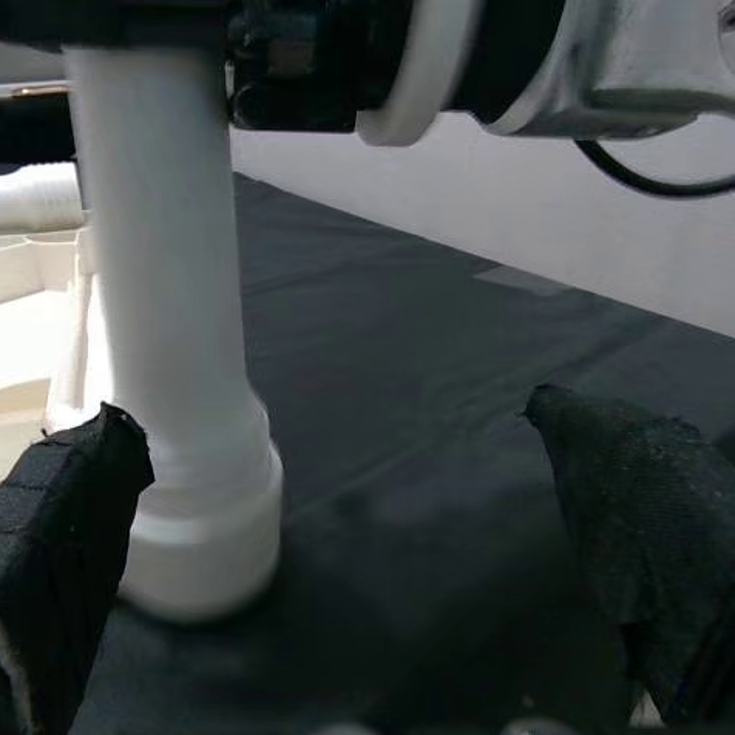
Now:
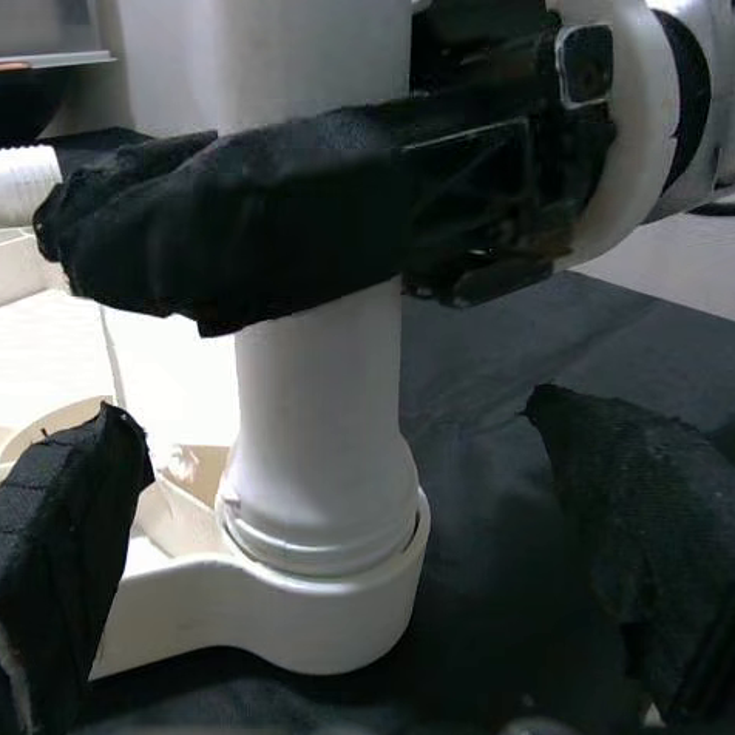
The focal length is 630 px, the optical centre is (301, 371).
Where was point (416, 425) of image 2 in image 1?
[426, 427]
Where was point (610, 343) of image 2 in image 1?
[618, 358]
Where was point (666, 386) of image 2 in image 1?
[669, 399]
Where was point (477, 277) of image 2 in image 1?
moved
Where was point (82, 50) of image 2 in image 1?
hidden
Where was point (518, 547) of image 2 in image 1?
[517, 539]
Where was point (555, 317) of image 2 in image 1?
[565, 332]
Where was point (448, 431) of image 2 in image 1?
[457, 434]
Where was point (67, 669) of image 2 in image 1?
on the gripper
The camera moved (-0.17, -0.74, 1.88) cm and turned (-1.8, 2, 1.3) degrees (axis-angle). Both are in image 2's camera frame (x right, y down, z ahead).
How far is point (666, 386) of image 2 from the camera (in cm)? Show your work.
Same point in image 1: (669, 399)
Lens distortion: small
With the camera's turn undone = (669, 399) rotated by (1.8, -2, -1.3) degrees = (640, 371)
Parallax in x = 640 - 666 = -26 px
Pixels from centre = 640 - 301 = 339 px
Depth = (focal length * move right - pixels from centre * move ahead) / parallax = (630 * (-0.17) - 339 * 1.88) / (-26) = (-107.1 - 637.32) / (-26) = -744.42 / (-26) = 28.6 cm
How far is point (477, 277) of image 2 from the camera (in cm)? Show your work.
Same point in image 1: it moved, so can't triangulate
Depth: about 12.2 cm
